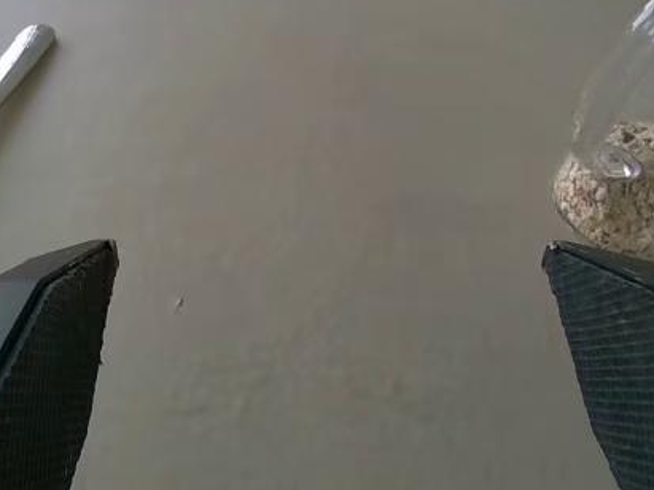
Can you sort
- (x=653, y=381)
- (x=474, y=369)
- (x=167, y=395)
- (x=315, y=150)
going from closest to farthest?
1. (x=653, y=381)
2. (x=167, y=395)
3. (x=474, y=369)
4. (x=315, y=150)

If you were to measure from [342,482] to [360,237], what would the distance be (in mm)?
72

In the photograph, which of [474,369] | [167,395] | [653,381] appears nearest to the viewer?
[653,381]

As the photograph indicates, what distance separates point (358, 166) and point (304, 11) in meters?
0.10

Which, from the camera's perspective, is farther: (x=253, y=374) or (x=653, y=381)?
(x=253, y=374)

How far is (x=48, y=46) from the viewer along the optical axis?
0.21 m

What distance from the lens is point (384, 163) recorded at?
0.21 m

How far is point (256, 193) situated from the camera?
0.18 metres

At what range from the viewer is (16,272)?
0.08 m

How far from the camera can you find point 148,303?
0.15 meters

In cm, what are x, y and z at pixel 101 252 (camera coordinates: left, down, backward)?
(3.5, 0.1, -9.5)

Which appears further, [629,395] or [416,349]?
[416,349]

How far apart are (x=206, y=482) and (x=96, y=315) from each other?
0.169 ft

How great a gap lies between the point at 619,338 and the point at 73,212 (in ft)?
0.43

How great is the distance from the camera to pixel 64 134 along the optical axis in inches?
7.14

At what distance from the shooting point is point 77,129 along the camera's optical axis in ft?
0.60

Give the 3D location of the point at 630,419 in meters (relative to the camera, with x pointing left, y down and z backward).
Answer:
(-0.039, 0.022, -0.084)

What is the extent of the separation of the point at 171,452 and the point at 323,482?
3.2cm

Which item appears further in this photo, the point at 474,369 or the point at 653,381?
the point at 474,369

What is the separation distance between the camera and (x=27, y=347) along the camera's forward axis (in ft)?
0.22

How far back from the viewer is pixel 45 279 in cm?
7.7

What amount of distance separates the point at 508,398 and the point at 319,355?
0.05 metres

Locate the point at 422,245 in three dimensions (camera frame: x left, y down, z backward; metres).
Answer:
(-0.027, 0.000, -0.186)
